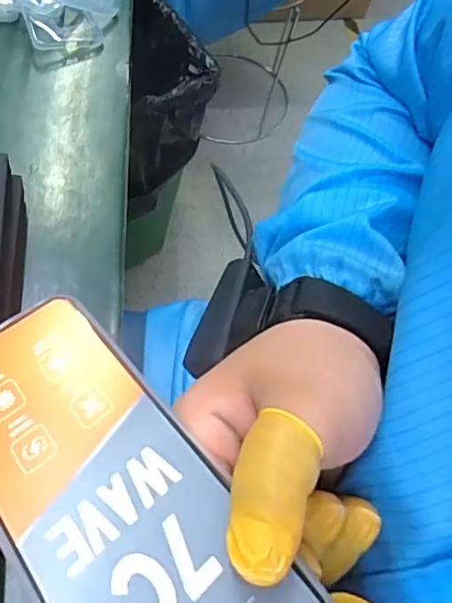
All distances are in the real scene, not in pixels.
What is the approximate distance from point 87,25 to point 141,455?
1.608ft

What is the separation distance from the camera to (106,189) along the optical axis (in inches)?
17.92

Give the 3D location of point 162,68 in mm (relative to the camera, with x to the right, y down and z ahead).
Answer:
(-99, -375, 795)

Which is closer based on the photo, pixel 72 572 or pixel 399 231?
pixel 72 572

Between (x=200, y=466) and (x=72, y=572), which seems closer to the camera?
(x=72, y=572)

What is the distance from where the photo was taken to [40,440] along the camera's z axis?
0.222m

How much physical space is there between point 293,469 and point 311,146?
22.1 cm

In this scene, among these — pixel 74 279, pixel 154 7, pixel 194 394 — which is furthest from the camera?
pixel 154 7

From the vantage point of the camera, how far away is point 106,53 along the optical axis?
52.6 centimetres

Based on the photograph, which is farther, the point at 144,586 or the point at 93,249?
the point at 93,249

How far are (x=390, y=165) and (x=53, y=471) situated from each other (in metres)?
0.247

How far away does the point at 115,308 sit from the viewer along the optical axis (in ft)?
1.358

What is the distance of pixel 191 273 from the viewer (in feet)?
4.295

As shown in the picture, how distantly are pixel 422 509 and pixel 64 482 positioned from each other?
14.5 cm

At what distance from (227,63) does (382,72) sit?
1502 mm

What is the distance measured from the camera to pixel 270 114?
156.4cm

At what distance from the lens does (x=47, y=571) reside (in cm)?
20.1

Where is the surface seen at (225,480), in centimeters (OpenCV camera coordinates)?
(-0.3, 6.4, 22.7)

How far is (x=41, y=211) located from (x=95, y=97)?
0.466ft

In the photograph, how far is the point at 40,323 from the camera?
249 mm

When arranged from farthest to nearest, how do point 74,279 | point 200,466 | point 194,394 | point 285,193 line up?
1. point 74,279
2. point 285,193
3. point 194,394
4. point 200,466

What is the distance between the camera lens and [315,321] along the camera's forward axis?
275mm

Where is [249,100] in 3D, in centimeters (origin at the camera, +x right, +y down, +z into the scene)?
(7.6, -63.0, 160.4)
